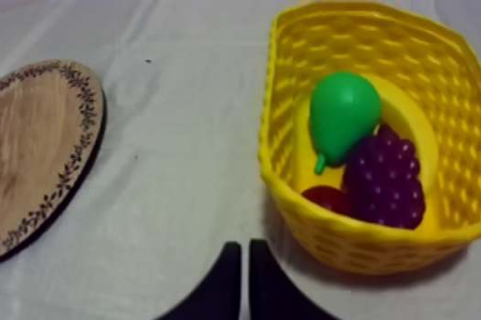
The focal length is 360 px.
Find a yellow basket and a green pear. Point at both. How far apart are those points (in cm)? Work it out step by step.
Yellow basket: pixel (475, 136), depth ≈ 24.7 cm
Green pear: pixel (345, 114), depth ≈ 27.8 cm
Difference in the image plane ≈ 10.7 cm
Depth difference = 27.8 − 24.7 = 3.1 cm
Distance = √(difference in the image plane² + depth difference²) = √(10.7² + 3.1²) = 11.1 cm
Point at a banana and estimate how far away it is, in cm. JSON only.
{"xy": [411, 119], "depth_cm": 30.4}
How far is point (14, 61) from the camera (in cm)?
44.8
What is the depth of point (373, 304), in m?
0.24
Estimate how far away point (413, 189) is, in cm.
24.4
